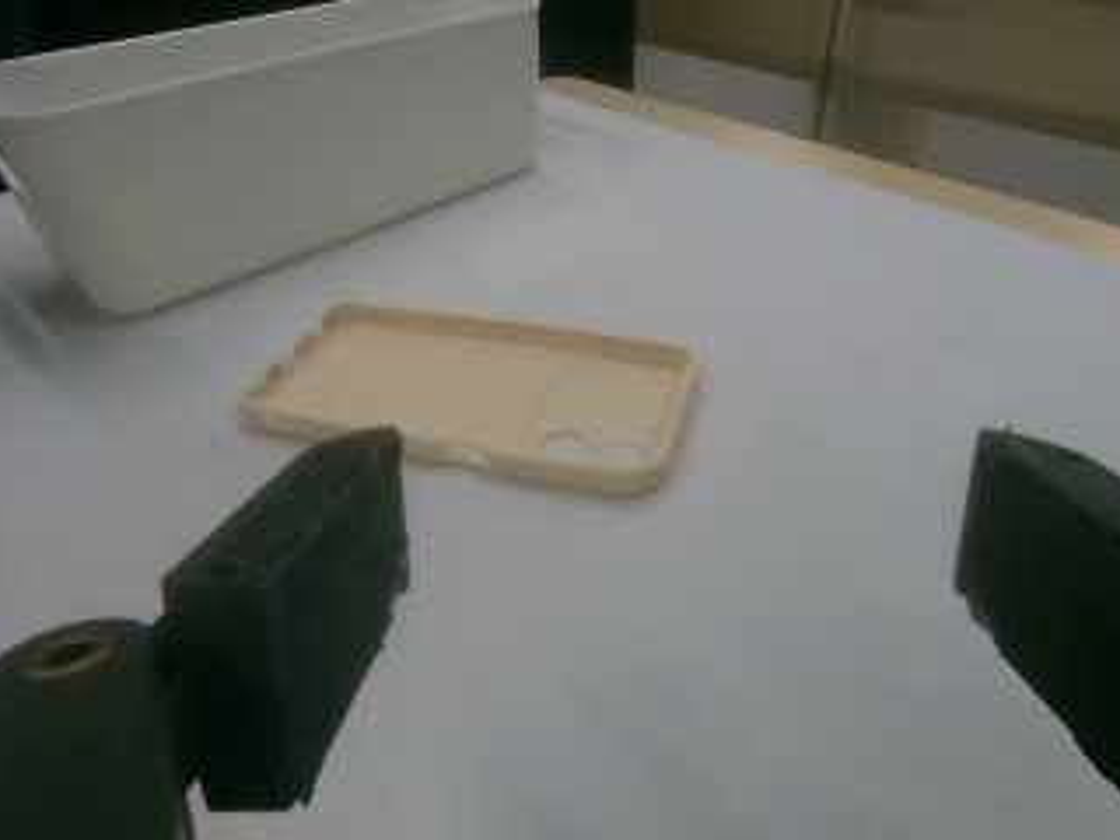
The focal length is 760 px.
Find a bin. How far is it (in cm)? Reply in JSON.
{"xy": [278, 148], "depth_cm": 35.2}
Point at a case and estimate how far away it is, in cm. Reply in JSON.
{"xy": [470, 386], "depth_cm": 30.3}
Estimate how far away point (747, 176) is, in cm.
46.2
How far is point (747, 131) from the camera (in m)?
0.597
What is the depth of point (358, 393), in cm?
30.0
